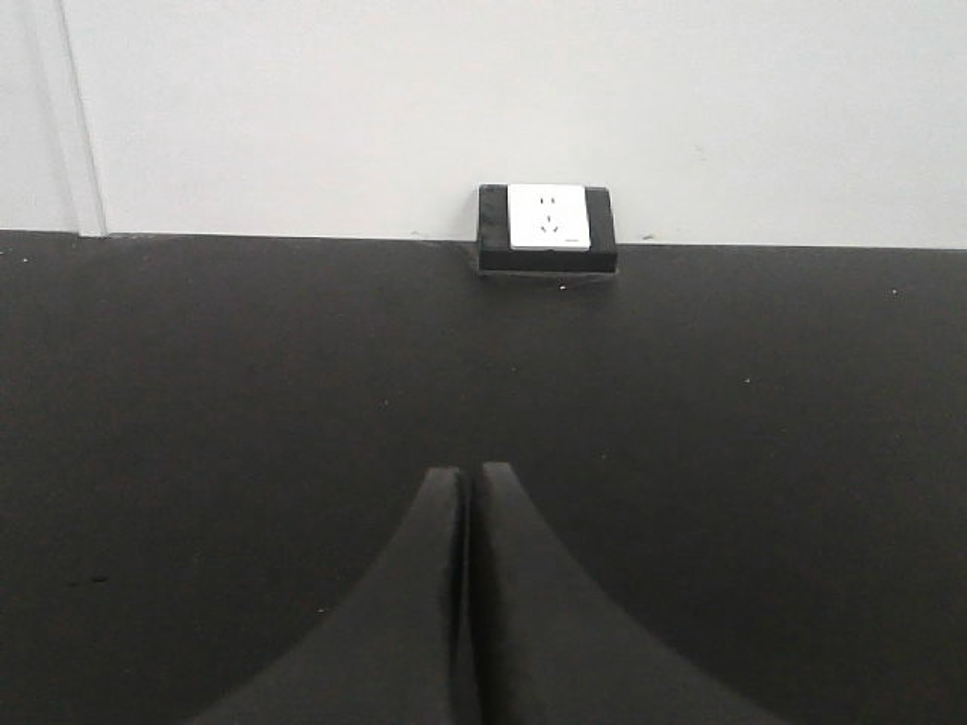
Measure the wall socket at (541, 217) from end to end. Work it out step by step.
Physical size: about 8.4 cm
Edge pixels: (509, 217), (586, 217)
Apparent size = 586 - 509 = 77 px
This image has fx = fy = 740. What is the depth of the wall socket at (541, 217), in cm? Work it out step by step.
Depth = focal length * physical size / apparent size = 740 * 8.4 / 77 = 80.7 cm
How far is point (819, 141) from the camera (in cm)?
83.0
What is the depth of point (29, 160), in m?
0.811
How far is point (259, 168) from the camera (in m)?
0.826
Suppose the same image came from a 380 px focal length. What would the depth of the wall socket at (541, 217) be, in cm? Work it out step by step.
Depth = focal length * physical size / apparent size = 380 * 8.4 / 77 = 41.5 cm
